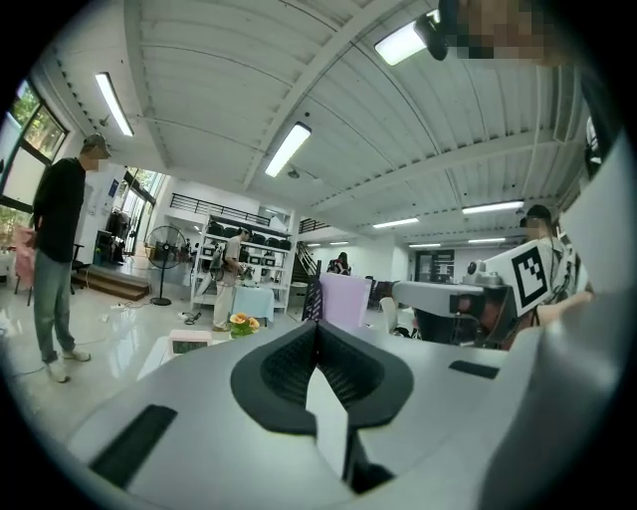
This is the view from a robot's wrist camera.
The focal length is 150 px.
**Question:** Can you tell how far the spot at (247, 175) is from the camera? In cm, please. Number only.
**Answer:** 265.5

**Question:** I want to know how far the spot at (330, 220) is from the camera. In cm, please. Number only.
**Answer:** 455.8

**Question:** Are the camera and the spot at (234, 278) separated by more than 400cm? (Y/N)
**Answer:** N

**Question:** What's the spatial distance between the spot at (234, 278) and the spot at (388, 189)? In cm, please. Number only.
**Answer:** 318.4

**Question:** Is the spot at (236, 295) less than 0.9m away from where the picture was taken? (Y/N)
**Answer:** N

